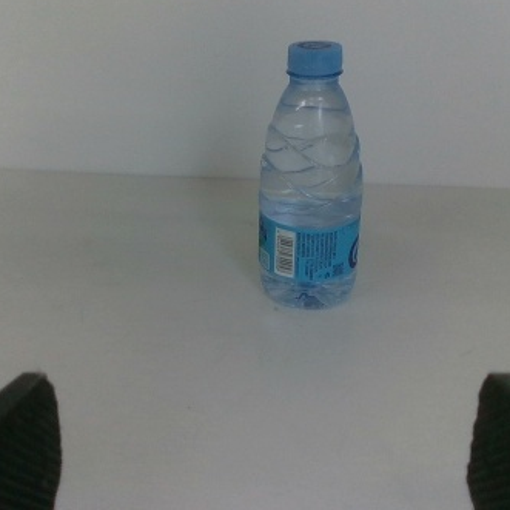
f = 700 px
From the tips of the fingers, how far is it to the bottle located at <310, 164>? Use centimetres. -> 30.1
